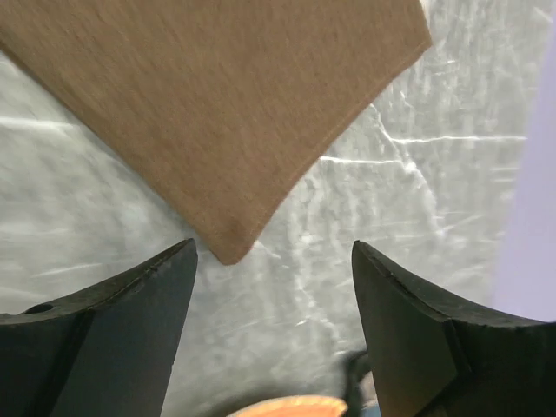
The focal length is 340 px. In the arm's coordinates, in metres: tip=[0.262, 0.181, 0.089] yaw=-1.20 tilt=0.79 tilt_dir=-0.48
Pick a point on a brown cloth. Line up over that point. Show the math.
Brown cloth: pixel (219, 95)
Where the gripper would land: (202, 200)
Gap right in the image ~ 0.018 m
Gap up in the image ~ 0.058 m
Image right, in the arm's axes = (cos(yaw), sin(yaw)) = (cos(-1.20), sin(-1.20)) = (0.362, -0.932)
Image up, in the arm's axes = (-sin(yaw), cos(yaw)) = (0.932, 0.362)
Move = gap right * image right + gap up * image up = 0.018 * (0.362, -0.932) + 0.058 * (0.932, 0.362) = (0.061, 0.004) m
New position = tip + move = (0.262, 0.181) + (0.061, 0.004) = (0.323, 0.185) m
Length of the move = sqrt(0.061**2 + 0.004**2) = 0.061 m
Lined up before moving (within 0.02 m)? 0.061 >= 0.02, so no
